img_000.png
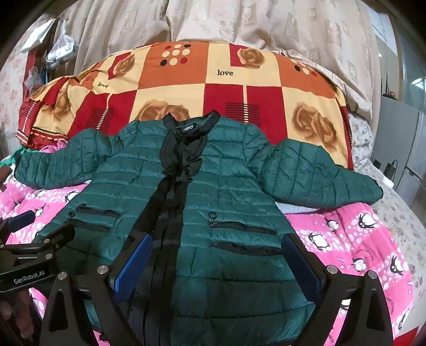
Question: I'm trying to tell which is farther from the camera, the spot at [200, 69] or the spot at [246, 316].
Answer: the spot at [200, 69]

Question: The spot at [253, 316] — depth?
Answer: 0.120m

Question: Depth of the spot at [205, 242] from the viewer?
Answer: 0.204m

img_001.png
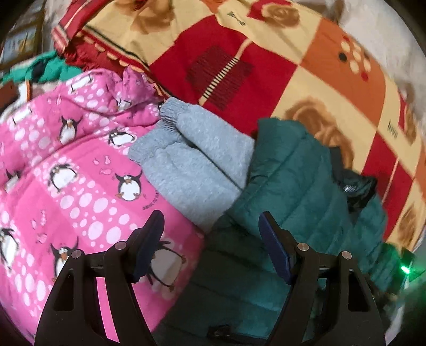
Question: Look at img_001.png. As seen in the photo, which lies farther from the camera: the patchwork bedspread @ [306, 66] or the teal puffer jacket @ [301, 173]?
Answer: the patchwork bedspread

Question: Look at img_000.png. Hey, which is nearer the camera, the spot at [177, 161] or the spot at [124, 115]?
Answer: the spot at [177, 161]

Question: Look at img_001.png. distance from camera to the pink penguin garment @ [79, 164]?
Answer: 0.185m

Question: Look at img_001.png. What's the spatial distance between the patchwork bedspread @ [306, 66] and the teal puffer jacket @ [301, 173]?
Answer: 0.263m

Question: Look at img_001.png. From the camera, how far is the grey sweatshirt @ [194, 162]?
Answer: 0.245m

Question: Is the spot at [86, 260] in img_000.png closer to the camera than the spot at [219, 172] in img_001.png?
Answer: yes

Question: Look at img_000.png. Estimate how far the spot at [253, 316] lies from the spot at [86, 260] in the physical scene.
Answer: 0.197m

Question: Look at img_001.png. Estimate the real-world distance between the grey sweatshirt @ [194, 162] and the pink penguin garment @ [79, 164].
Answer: 0.180m

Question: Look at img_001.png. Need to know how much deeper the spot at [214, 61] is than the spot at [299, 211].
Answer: 0.101m

